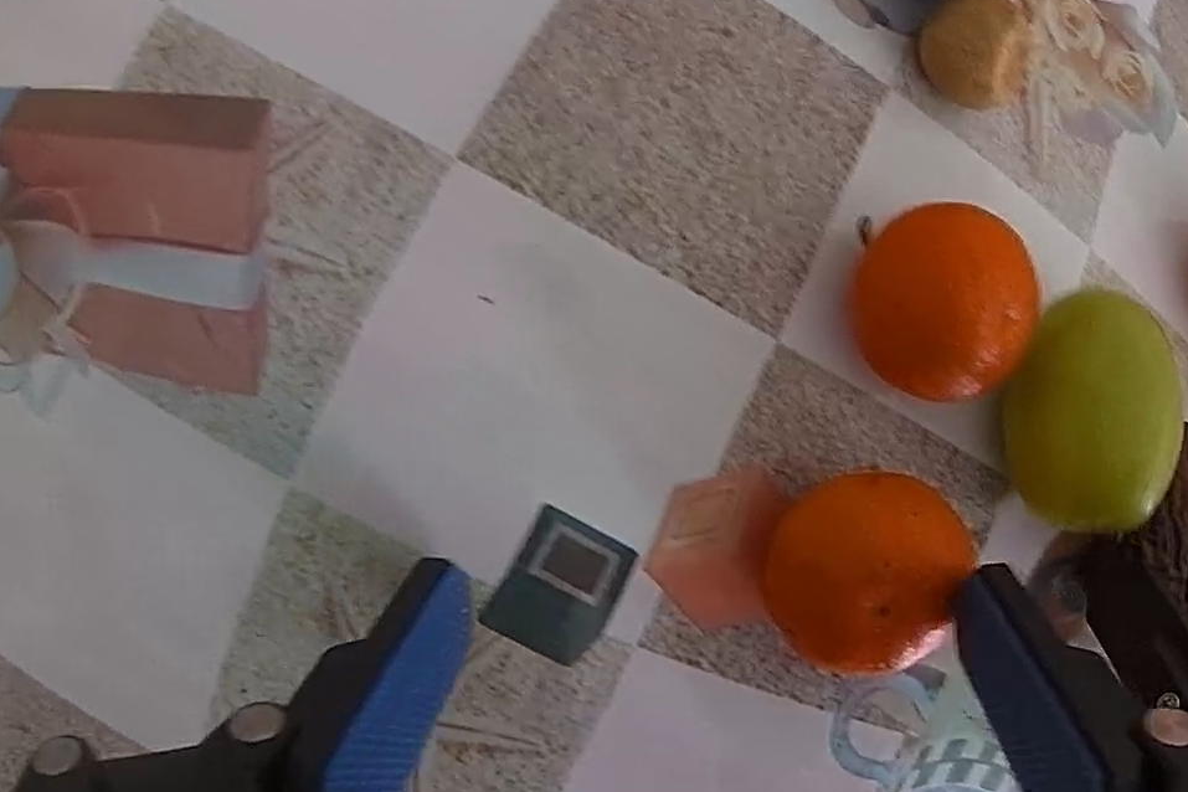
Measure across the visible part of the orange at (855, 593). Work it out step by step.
Physical size: about 3.5 cm
Edge pixels: (822, 670), (907, 475)
Size in pixels = sqrt((907 - 822)^2 + (670 - 475)^2) = 213 px
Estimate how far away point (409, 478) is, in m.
0.12
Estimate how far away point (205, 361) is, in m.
0.10
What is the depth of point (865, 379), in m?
0.15
